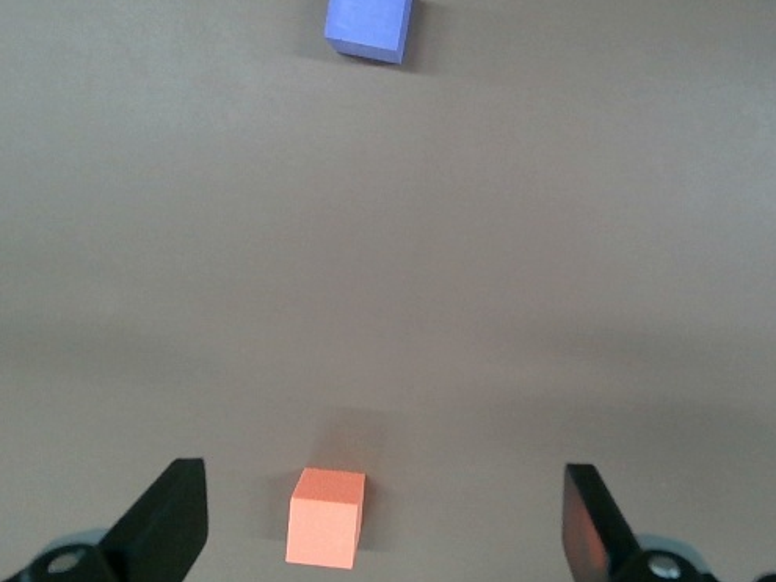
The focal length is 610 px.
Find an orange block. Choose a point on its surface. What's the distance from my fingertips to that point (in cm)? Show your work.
Where the fingertips would meet: pixel (390, 474), depth ≈ 16.4 cm
Orange block: pixel (326, 501), depth ≈ 54.0 cm
Forward = object depth − fingertip depth = 54.0 − 16.4 = 37.6 cm
Right of the fingertips ≈ -8.2 cm
Down from the fingertips ≈ 16.1 cm
Distance = √(forward² + right² + down²) = √(37.6² + (-8.2)² + 16.1²) = 41.7 cm
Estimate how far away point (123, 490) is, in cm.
59.8
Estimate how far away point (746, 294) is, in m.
0.570
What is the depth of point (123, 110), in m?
0.548
